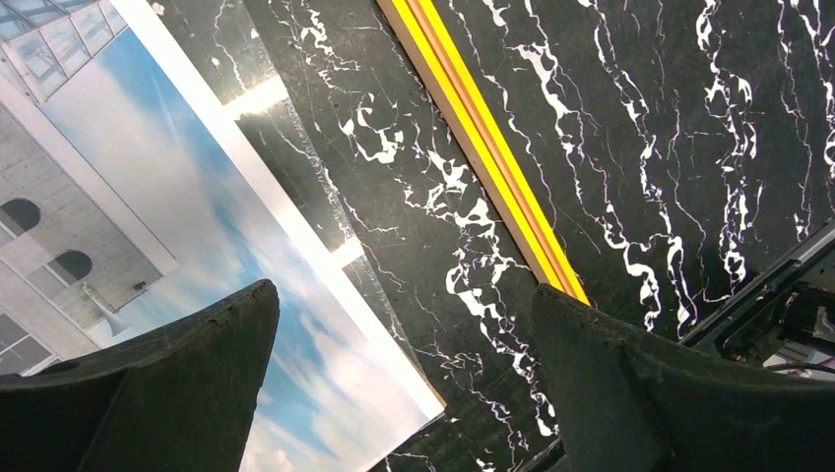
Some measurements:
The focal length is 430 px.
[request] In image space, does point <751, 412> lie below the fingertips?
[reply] yes
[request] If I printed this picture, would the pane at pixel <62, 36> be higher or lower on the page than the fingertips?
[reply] higher
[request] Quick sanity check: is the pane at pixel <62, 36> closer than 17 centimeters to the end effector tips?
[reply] no
